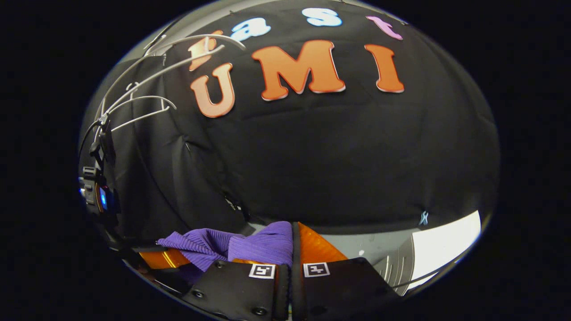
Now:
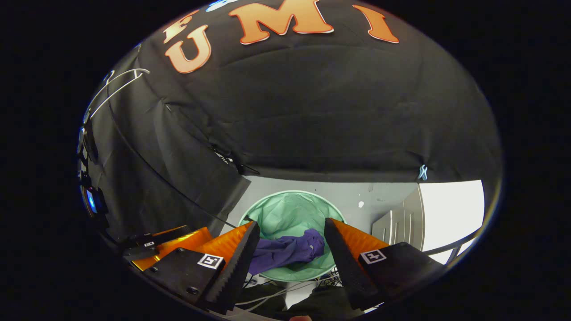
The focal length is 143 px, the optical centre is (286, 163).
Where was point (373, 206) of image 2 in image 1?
[372, 253]
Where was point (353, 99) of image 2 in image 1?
[358, 161]
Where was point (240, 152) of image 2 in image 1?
[248, 203]
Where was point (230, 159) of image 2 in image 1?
[239, 207]
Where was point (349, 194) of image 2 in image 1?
[351, 244]
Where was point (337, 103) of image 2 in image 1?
[344, 165]
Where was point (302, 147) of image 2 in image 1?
[309, 203]
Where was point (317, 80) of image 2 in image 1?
[327, 145]
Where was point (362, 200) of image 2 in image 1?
[363, 249]
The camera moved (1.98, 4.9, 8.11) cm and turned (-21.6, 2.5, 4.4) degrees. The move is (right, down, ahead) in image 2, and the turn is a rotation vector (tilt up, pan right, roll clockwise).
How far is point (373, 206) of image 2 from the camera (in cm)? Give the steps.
Same point in image 1: (372, 253)
Lens distortion: too large to triangulate
Estimated depth ≈ 80.3 cm
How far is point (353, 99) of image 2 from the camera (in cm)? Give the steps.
Same point in image 1: (358, 161)
Lens distortion: too large to triangulate
Estimated depth ≈ 55.5 cm
